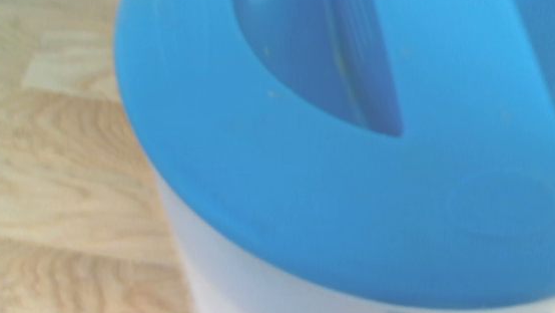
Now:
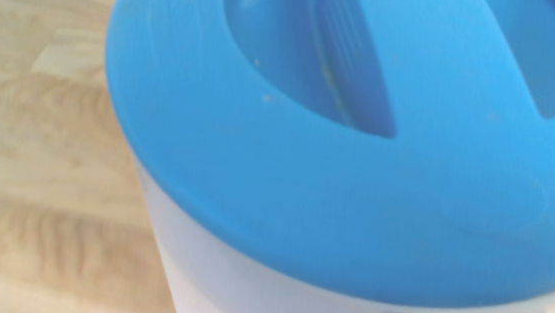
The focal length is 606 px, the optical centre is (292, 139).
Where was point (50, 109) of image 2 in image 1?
[47, 132]
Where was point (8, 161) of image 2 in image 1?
[9, 198]
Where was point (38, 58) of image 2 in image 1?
[27, 71]
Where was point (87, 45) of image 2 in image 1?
[79, 49]
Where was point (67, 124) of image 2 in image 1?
[68, 148]
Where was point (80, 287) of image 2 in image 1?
out of view
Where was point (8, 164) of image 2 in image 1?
[10, 201]
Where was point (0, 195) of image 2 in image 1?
[6, 239]
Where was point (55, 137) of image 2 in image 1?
[57, 165]
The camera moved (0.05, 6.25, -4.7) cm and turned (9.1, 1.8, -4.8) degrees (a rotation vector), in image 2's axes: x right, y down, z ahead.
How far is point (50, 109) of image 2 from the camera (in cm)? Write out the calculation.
In image 1: (47, 132)
Lens distortion: small
Without the rotation = (47, 132) rotated by (-9.1, -1.8, 4.8) degrees = (20, 207)
Disparity in y = 207 - 109 = 98 px
Pixels from centre = 207 - 139 = 68 px
Depth = (focal length * move down - pixels from centre * move ahead) / disparity = (606 * 6.25 - 68 * (-4.7)) / 98 = (3787.5 - (-319.6)) / 98 = 4107.1 / 98 = 41.9 cm
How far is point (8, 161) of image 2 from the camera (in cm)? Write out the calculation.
In image 1: (9, 198)
Lens distortion: small
Without the rotation = (9, 198) rotated by (-9.1, -1.8, 4.8) degrees = (-31, 273)
Disparity in y = 273 - 161 = 112 px
Pixels from centre = 273 - 139 = 134 px
Depth = (focal length * move down - pixels from centre * move ahead) / disparity = (606 * 6.25 - 134 * (-4.7)) / 112 = (3787.5 - (-629.8)) / 112 = 4417.3 / 112 = 39.4 cm
